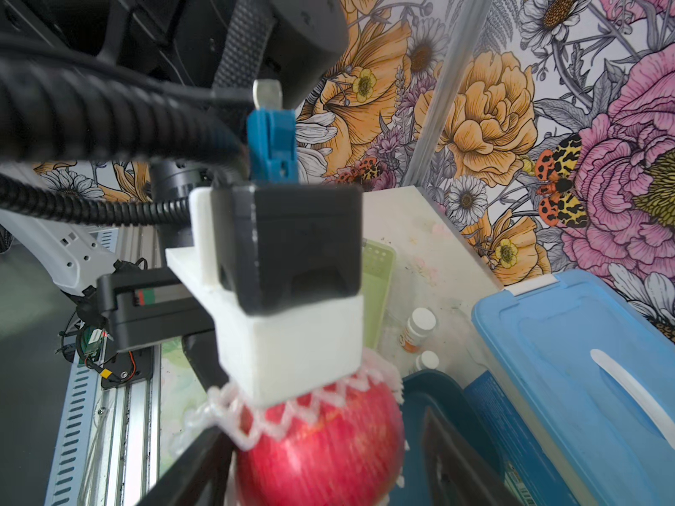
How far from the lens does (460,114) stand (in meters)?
0.735

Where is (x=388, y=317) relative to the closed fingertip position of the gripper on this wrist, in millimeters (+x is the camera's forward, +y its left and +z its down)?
(477, -104, 68)

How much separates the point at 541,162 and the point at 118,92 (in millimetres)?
705

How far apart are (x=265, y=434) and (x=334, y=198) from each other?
0.208ft

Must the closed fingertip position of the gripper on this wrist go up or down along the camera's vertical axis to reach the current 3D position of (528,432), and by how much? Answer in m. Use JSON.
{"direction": "down", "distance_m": 0.158}

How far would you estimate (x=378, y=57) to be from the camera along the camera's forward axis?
640 millimetres

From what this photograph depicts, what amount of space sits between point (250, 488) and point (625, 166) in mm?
645

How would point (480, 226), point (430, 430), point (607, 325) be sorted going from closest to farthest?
point (430, 430) < point (607, 325) < point (480, 226)

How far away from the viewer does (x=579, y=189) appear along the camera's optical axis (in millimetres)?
530

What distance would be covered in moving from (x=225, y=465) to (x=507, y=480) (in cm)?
49.8

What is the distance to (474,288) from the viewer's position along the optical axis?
25.63 inches

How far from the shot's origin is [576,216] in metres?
0.539

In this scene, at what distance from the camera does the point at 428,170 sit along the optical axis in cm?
87.6

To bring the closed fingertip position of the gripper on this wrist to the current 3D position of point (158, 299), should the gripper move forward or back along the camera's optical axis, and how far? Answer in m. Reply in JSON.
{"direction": "forward", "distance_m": 0.021}

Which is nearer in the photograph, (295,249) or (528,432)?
(295,249)

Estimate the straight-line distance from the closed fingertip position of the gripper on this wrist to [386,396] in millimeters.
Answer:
23

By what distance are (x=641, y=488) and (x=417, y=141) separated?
0.758 m

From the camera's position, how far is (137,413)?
0.407 metres

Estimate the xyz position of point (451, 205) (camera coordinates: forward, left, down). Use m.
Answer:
(0.816, -0.319, -0.122)

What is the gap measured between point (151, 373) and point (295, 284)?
0.508 meters

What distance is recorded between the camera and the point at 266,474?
76 millimetres

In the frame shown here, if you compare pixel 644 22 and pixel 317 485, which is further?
pixel 644 22

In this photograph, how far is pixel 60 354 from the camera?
1.451 ft

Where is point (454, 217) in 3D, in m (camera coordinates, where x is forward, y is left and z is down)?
(0.810, -0.327, -0.091)

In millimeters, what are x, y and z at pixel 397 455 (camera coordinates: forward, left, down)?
(83, -18, 56)

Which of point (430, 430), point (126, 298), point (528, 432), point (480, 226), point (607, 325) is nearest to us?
point (430, 430)
